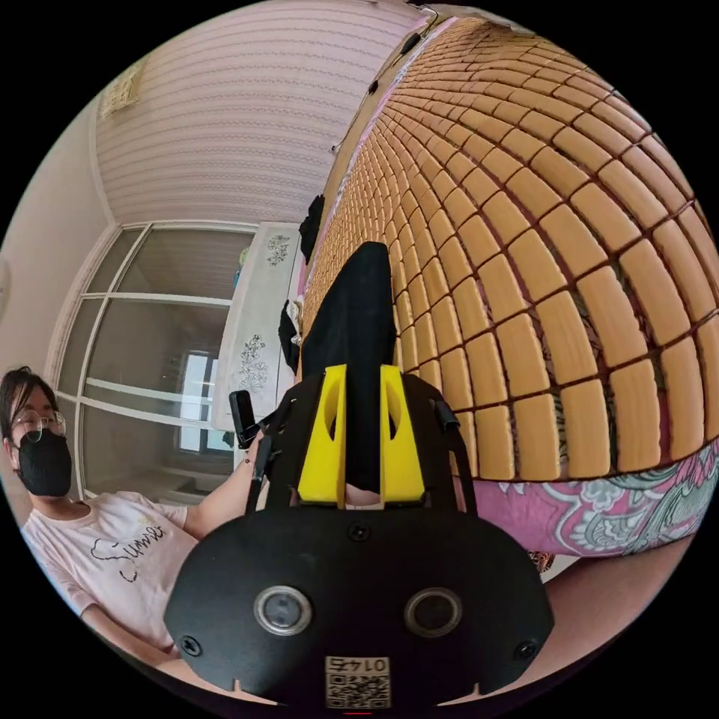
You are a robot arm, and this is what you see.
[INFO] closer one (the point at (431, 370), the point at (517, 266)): The point at (517, 266).
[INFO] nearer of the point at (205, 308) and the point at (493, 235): The point at (493, 235).
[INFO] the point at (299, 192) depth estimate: 142.5 cm.
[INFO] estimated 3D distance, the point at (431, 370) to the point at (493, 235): 10.3 cm.
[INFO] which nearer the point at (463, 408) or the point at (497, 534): The point at (497, 534).
